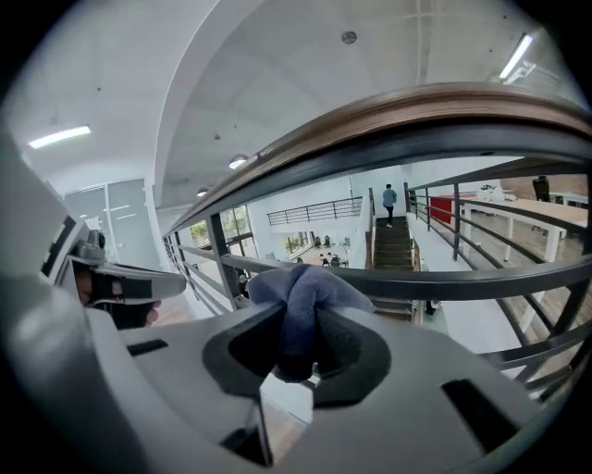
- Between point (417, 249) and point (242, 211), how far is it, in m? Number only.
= 8.87
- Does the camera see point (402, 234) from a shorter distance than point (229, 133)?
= no
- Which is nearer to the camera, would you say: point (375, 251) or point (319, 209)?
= point (375, 251)
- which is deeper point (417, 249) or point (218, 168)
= point (218, 168)
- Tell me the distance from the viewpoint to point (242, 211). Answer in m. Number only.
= 8.53
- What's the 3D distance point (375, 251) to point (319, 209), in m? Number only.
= 3.75
